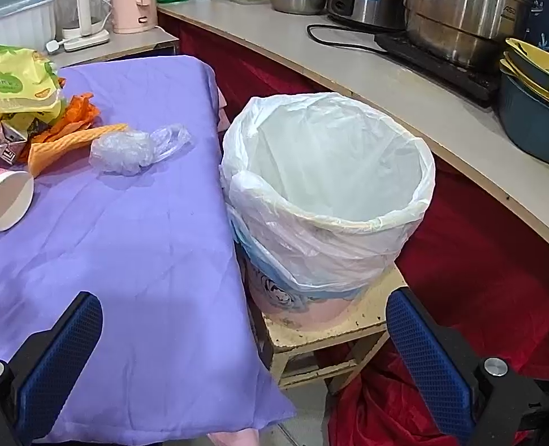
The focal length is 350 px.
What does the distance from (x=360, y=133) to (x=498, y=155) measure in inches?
8.33

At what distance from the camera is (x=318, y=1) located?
2.823 feet

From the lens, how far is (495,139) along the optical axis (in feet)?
1.491

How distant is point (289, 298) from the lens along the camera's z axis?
448mm

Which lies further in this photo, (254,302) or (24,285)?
(254,302)

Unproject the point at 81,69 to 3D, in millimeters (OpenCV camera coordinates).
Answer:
(-394, -312, 593)

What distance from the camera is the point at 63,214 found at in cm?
32.3

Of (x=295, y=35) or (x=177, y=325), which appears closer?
(x=177, y=325)

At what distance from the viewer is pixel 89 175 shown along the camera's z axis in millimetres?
370

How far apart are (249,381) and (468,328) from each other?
0.503 meters

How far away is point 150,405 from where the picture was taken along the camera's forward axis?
0.214 m

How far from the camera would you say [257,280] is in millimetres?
478

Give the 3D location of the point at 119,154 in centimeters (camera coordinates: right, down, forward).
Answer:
(-16.6, -7.2, 34.6)

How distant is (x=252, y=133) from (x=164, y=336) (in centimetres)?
25.6

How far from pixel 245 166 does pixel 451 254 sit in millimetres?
405

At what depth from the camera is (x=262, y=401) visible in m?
0.254

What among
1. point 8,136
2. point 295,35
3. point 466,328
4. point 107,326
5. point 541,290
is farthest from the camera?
point 295,35
